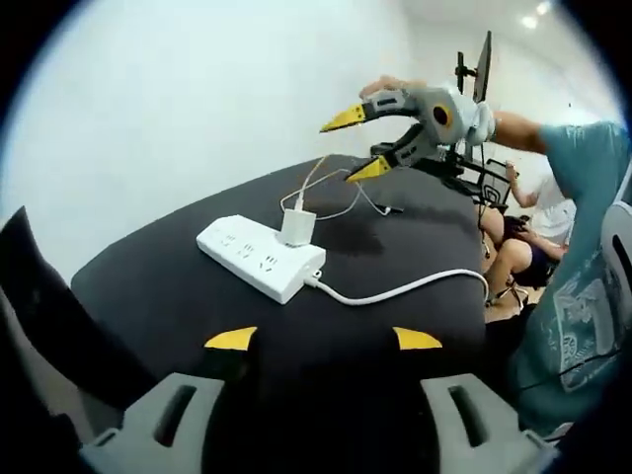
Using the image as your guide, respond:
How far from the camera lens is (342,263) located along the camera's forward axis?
12.49 inches

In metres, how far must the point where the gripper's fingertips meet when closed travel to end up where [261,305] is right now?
0.14

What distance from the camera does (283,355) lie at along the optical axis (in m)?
0.19

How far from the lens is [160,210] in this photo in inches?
16.96

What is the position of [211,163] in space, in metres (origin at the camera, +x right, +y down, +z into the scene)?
(-0.311, -0.212, 0.518)

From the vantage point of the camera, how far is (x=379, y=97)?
20.3 centimetres

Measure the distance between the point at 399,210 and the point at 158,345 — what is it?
1.741 ft

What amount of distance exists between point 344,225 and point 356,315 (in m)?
0.21

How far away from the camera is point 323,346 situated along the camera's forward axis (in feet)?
0.66

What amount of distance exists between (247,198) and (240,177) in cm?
15.5

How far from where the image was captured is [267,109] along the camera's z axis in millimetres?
595

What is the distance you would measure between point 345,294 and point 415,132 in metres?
0.23

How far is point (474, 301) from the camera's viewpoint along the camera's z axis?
237 mm

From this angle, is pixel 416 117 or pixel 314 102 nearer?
pixel 416 117

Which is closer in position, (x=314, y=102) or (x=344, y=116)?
(x=344, y=116)

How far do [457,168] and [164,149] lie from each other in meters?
1.40

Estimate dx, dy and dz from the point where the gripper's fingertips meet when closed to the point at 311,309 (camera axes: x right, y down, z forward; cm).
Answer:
(-0.7, 3.7, 11.7)

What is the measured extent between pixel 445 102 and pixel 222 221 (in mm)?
372

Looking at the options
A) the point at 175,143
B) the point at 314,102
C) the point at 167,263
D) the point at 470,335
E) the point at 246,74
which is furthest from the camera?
the point at 314,102

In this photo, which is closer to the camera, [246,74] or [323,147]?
[246,74]

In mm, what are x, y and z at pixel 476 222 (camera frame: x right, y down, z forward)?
(430, -39, 454)

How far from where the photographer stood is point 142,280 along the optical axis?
25.0 cm

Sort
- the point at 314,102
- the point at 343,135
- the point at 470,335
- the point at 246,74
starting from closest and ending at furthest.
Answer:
1. the point at 470,335
2. the point at 246,74
3. the point at 314,102
4. the point at 343,135

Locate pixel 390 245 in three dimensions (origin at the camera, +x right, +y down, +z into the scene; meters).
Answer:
(0.127, 0.015, 0.359)

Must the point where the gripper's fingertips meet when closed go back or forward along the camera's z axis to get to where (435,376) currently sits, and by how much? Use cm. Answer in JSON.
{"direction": "back", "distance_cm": 6.8}

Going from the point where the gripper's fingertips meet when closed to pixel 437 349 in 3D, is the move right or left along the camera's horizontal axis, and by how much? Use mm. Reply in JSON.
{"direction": "right", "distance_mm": 57}

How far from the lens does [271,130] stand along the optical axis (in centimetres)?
65.2
